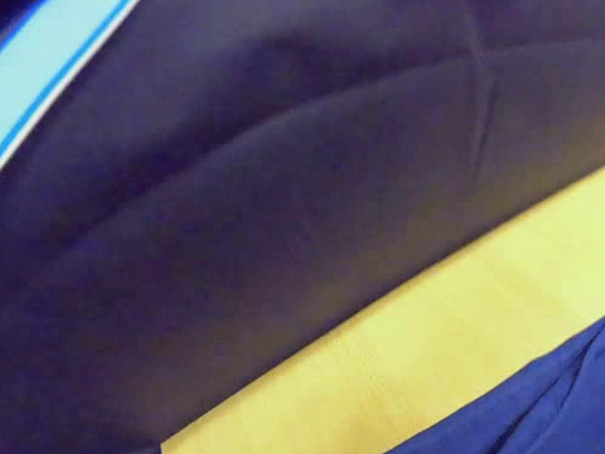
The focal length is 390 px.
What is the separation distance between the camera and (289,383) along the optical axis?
365mm

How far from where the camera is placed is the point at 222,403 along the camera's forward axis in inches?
15.33

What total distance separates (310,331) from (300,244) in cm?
11.7

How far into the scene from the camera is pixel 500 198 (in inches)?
13.81

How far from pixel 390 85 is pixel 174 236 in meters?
0.191

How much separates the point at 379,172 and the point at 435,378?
0.201m

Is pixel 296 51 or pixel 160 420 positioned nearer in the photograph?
pixel 296 51

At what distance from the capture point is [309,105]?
0.835 feet

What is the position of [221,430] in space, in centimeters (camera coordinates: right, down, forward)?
(-10.7, 23.0, 36.1)

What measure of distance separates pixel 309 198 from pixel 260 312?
4.93 inches

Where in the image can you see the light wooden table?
(441, 332)

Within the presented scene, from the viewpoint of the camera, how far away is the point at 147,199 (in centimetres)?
25.9

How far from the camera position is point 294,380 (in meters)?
0.364

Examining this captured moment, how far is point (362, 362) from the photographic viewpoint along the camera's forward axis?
341 mm

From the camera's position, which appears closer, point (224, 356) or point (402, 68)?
point (402, 68)

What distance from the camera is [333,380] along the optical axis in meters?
0.341

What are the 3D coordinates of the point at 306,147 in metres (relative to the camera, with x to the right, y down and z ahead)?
(-0.001, -0.063, 0.272)
